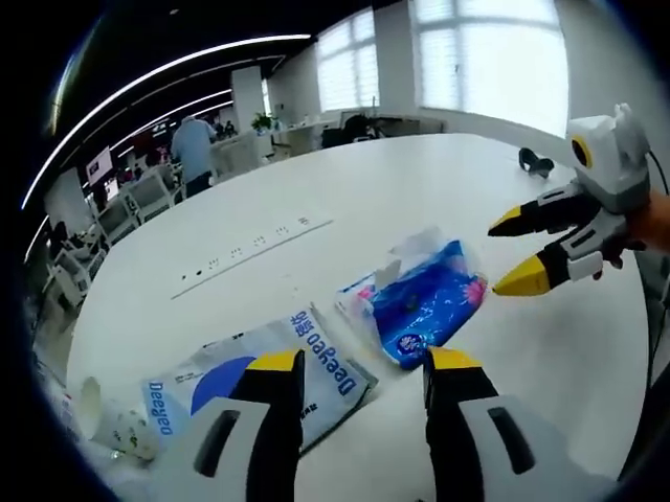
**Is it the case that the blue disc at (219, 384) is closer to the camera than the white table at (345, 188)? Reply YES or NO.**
YES

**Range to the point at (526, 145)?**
135.8 cm

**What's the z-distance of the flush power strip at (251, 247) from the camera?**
32.6 cm

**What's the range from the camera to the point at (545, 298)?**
19.4 cm

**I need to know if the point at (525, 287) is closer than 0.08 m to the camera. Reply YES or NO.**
NO

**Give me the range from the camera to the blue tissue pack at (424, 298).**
20.1 cm

